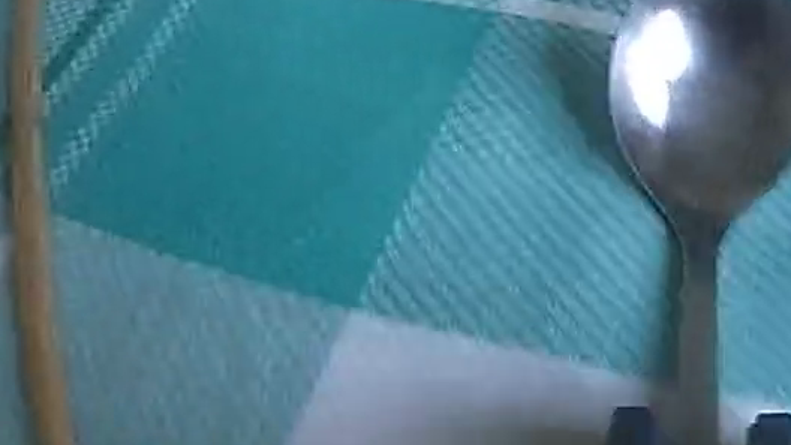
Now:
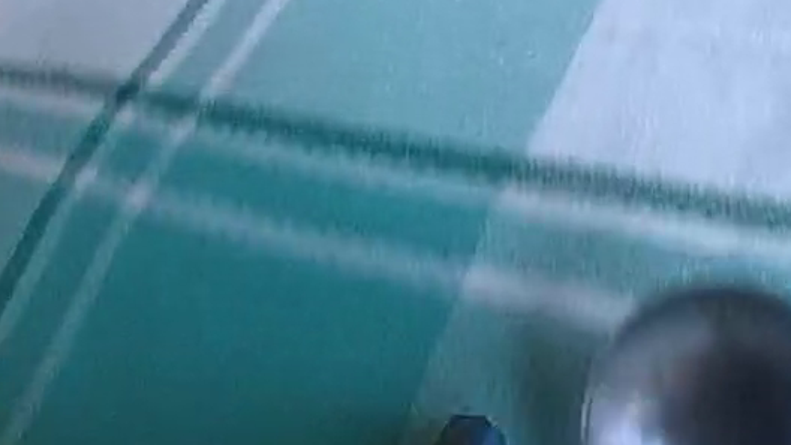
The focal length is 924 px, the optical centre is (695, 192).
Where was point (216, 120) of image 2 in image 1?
out of view
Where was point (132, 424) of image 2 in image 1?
[216, 105]
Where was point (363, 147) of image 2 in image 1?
out of view
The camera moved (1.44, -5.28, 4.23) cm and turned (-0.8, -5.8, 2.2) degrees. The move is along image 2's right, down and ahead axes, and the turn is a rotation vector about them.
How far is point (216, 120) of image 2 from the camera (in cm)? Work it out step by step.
Match in image 1: out of view, so can't triangulate
Depth ~ 16.2 cm
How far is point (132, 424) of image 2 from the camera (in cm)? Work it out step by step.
Match in image 1: (216, 105)
Lens distortion: too large to triangulate
Depth ~ 12.4 cm
